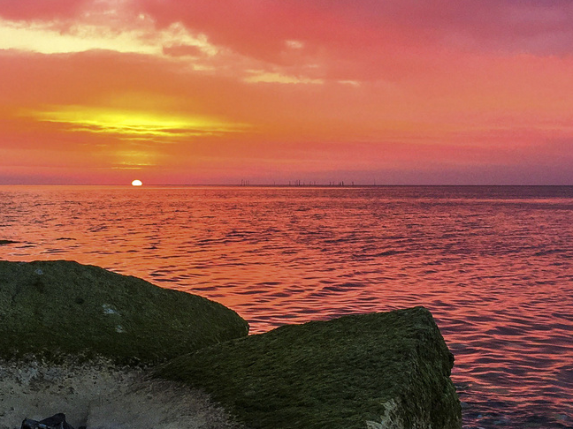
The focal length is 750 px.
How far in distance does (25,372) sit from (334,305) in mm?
12341

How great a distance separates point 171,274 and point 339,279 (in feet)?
19.7

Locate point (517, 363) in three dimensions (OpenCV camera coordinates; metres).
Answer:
(4.42, 2.87, 15.10)

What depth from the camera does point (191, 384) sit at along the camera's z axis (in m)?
8.38

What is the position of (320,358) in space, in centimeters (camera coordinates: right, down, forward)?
(35, 154, 815)

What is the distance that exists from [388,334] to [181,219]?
200 feet

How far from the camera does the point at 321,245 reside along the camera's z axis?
40.4 meters

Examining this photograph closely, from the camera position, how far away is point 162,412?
8.11 meters

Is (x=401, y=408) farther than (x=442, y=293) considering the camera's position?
No

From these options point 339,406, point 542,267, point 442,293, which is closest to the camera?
point 339,406

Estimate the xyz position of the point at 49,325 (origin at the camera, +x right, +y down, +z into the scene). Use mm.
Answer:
(-3175, 1486, 9863)

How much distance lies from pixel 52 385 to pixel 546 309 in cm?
1538

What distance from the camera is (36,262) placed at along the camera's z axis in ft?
36.6

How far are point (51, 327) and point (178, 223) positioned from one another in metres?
51.3

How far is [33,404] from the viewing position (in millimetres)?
8926

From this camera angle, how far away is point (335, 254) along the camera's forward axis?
35599mm

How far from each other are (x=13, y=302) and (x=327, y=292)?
1391cm

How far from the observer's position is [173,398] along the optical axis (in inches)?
324

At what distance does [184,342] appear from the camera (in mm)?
10195

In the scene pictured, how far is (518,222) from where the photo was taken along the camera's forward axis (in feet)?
223

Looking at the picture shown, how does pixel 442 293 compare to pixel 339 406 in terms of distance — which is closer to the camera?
pixel 339 406

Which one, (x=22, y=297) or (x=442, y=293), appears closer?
(x=22, y=297)

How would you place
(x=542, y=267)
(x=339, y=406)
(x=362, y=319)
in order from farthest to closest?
1. (x=542, y=267)
2. (x=362, y=319)
3. (x=339, y=406)
